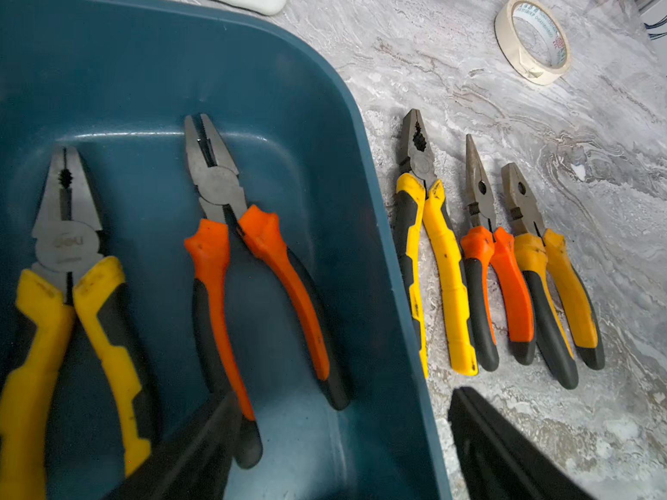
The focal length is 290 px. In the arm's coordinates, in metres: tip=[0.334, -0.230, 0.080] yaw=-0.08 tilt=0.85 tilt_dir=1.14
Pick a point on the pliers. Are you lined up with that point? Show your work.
Pliers: pixel (74, 284)
Spot straight below the gripper: (301, 383)
Gap right in the picture ≈ -0.101 m
Gap up in the picture ≈ 0.040 m
Picture right, in the arm's axes = (cos(yaw), sin(yaw)) = (cos(-0.08), sin(-0.08)) = (0.997, -0.080)
Picture up, in the arm's axes = (-sin(yaw), cos(yaw)) = (0.080, 0.997)
Move = gap right × picture right + gap up × picture up = -0.101 × (0.997, -0.080) + 0.040 × (0.080, 0.997) = (-0.097, 0.048) m
Target = tip + move = (0.334, -0.230) + (-0.097, 0.048) = (0.237, -0.182) m
Length of the move = √((-0.097)² + 0.048²) = 0.108 m
Lined up (within 0.02 m)? 0.108 ≥ 0.02, so no
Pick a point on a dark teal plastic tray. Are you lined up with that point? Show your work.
Dark teal plastic tray: pixel (91, 76)
Spot straight below the gripper: (301, 383)
Gap right in the picture ≈ -0.105 m
Gap up in the picture ≈ 0.121 m
Picture right, in the arm's axes = (cos(yaw), sin(yaw)) = (cos(-0.08), sin(-0.08)) = (0.997, -0.080)
Picture up, in the arm's axes = (-sin(yaw), cos(yaw)) = (0.080, 0.997)
Move = gap right × picture right + gap up × picture up = -0.105 × (0.997, -0.080) + 0.121 × (0.080, 0.997) = (-0.095, 0.129) m
Target = tip + move = (0.334, -0.230) + (-0.095, 0.129) = (0.239, -0.101) m
Length of the move = √((-0.095)² + 0.129²) = 0.160 m
Lined up (within 0.02 m)? 0.160 ≥ 0.02, so no
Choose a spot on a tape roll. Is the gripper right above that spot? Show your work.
Tape roll: pixel (539, 70)
Spot straight below the gripper: (301, 383)
Gap right in the picture ≈ 0.230 m
Gap up in the picture ≈ 0.267 m
Picture right, in the arm's axes = (cos(yaw), sin(yaw)) = (cos(-0.08), sin(-0.08)) = (0.997, -0.080)
Picture up, in the arm's axes = (-sin(yaw), cos(yaw)) = (0.080, 0.997)
Move = gap right × picture right + gap up × picture up = 0.230 × (0.997, -0.080) + 0.267 × (0.080, 0.997) = (0.251, 0.248) m
Target = tip + move = (0.334, -0.230) + (0.251, 0.248) = (0.585, 0.018) m
Length of the move = √(0.251² + 0.248²) = 0.353 m
Lined up (within 0.02 m)? 0.353 ≥ 0.02, so no
